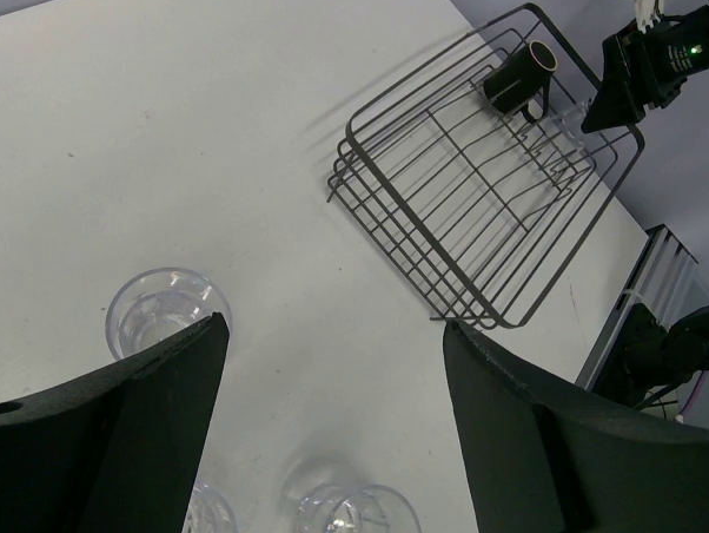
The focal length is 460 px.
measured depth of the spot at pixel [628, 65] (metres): 0.508
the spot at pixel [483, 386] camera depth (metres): 0.108
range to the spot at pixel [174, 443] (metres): 0.109
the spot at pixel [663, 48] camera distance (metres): 0.489
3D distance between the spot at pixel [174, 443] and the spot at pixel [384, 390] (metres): 0.376
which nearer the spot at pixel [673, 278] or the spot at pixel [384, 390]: spot at pixel [384, 390]
